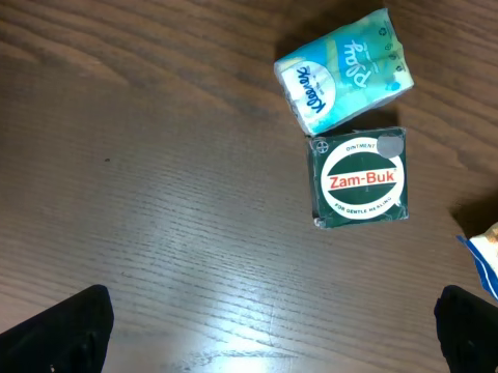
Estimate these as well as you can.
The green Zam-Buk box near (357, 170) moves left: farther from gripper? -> No
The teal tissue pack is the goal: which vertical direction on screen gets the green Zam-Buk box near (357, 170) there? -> up
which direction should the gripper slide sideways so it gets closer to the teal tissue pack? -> right
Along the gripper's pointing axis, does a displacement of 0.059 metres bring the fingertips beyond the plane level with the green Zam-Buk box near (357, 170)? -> No
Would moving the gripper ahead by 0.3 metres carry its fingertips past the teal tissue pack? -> Yes
